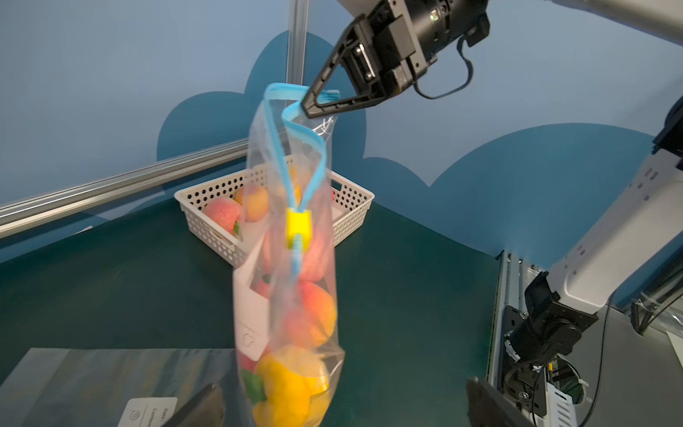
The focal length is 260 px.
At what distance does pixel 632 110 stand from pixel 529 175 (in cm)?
17.7

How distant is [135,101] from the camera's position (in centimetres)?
48.4

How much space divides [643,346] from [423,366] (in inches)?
20.51

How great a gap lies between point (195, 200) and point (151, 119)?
169 mm

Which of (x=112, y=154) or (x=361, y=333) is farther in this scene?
(x=112, y=154)

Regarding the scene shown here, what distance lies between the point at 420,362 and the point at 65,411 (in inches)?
17.35

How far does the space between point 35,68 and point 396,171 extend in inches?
26.46

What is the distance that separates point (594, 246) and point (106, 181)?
2.455ft

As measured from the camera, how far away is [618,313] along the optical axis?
1.891ft

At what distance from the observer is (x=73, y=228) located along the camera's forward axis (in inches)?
17.90

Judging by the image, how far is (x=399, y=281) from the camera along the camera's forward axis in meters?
0.514

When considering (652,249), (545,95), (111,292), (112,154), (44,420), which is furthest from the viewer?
(545,95)

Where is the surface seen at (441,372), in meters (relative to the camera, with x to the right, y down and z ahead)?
(0.156, 0.232, 0.387)

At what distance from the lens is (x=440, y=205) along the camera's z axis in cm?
70.2

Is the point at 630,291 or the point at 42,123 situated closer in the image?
the point at 42,123

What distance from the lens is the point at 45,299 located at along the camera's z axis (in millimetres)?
354

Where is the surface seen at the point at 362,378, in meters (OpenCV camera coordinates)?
(0.031, 0.221, 0.357)

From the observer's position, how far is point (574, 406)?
0.383 meters

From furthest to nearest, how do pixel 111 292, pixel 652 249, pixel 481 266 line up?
pixel 481 266 → pixel 111 292 → pixel 652 249

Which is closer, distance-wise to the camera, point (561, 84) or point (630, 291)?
point (561, 84)

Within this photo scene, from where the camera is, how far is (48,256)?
0.403 m

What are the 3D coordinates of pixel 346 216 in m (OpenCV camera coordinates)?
(0.010, 0.008, 0.528)

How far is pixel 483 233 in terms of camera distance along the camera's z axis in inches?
26.71
